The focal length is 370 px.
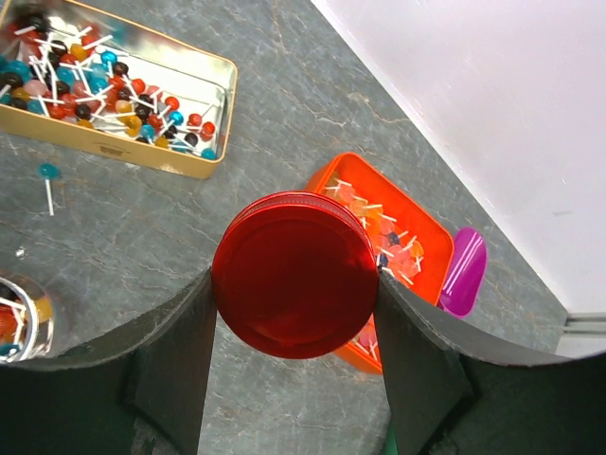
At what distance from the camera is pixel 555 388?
0.153 feet

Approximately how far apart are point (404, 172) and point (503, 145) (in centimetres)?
13.8

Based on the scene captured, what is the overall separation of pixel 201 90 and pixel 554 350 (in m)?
0.630

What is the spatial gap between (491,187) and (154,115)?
0.477 metres

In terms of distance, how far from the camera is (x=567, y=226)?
0.525 meters

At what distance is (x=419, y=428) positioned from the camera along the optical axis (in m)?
0.091

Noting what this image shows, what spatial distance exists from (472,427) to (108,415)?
2.49 inches

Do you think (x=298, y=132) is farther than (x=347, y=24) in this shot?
No

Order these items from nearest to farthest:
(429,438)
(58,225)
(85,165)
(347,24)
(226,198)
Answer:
(429,438) < (58,225) < (85,165) < (226,198) < (347,24)

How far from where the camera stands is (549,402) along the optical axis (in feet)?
0.160

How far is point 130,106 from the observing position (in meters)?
0.356

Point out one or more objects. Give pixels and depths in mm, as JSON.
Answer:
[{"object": "round red lid", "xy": [294, 275], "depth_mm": 130}, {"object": "gold tin", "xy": [123, 95], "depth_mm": 356}, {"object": "orange tray", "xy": [417, 227], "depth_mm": 465}, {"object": "purple scoop", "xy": [462, 270], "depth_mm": 469}]

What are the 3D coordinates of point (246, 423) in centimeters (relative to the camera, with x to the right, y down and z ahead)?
(-5.2, 18.5, 34.9)

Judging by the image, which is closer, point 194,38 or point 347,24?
point 194,38

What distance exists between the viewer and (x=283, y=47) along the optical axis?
0.472 metres

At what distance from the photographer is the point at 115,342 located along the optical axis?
80 mm

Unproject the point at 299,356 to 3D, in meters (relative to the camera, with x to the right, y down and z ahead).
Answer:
(-0.001, 0.048, 0.138)

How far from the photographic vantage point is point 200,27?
42.5cm
